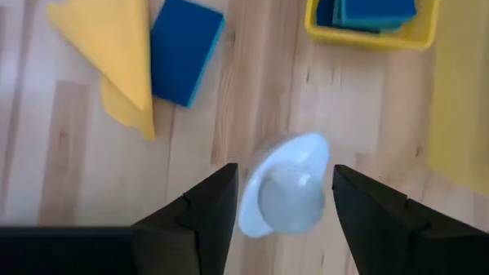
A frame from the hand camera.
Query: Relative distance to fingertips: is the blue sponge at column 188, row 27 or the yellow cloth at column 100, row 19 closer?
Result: The blue sponge
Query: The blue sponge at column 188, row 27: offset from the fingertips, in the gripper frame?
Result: 0.086 m to the left; 0.059 m up; 0.199 m forward
